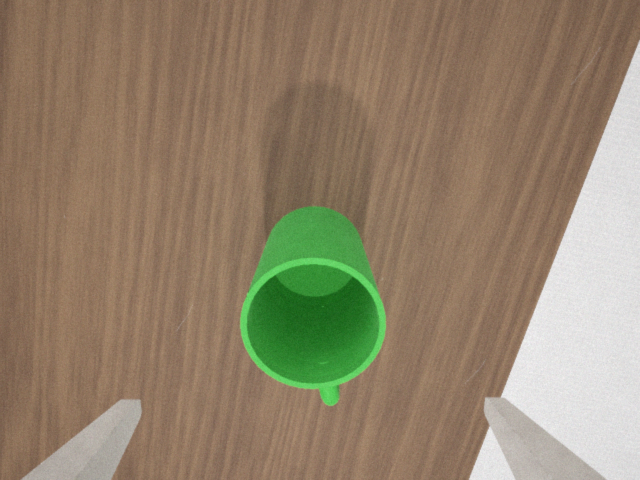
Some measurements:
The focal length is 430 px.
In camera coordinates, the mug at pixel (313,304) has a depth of 0.306 meters.
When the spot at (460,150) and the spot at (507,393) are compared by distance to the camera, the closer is the spot at (460,150).
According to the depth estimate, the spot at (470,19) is 0.270 meters from the camera.
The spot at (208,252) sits 0.313 meters from the camera.
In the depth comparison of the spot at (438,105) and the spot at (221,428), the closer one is the spot at (438,105).
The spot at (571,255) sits 1.024 meters from the camera.
